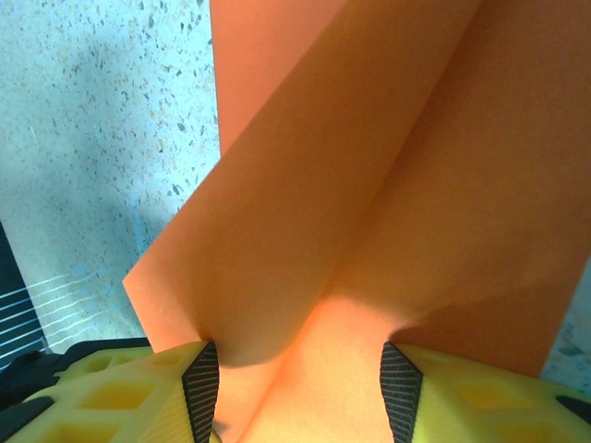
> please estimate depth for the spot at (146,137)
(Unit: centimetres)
14.6 centimetres or so.
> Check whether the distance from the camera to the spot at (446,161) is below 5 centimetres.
no
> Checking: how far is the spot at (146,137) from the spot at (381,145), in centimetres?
10.8 centimetres
